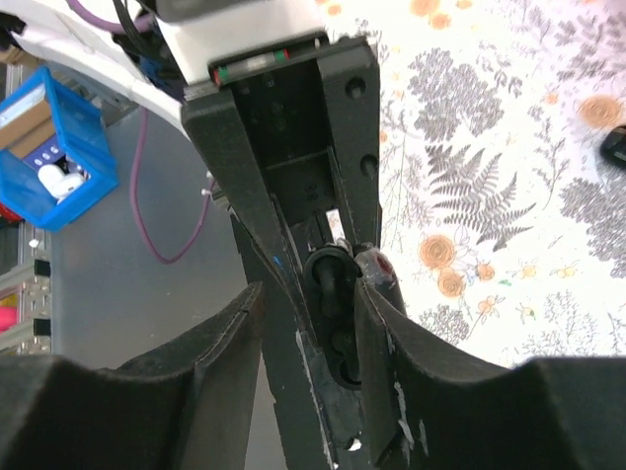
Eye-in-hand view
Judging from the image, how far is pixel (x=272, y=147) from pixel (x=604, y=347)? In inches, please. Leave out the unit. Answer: 15.3
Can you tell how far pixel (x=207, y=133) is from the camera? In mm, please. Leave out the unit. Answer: 146
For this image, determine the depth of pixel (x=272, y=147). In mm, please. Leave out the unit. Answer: 175
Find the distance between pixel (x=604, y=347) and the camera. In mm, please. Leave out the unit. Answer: 370
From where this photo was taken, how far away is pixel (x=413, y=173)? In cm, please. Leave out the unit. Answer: 49.0
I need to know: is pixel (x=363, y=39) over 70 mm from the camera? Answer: Yes.
